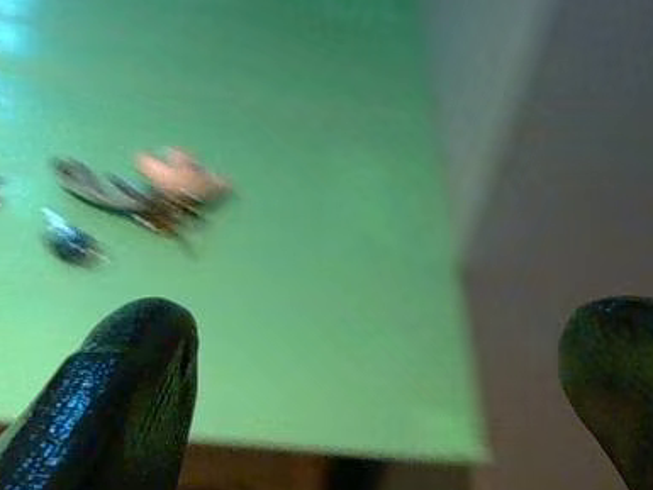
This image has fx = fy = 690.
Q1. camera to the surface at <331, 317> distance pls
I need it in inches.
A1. 13.6 inches

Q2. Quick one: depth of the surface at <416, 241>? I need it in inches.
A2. 15.7 inches

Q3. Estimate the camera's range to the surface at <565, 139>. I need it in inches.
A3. 12.0 inches

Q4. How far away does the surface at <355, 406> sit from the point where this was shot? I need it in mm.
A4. 309 millimeters

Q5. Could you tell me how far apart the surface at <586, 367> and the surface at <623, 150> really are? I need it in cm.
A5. 23.4 centimeters

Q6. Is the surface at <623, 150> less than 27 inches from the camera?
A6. yes

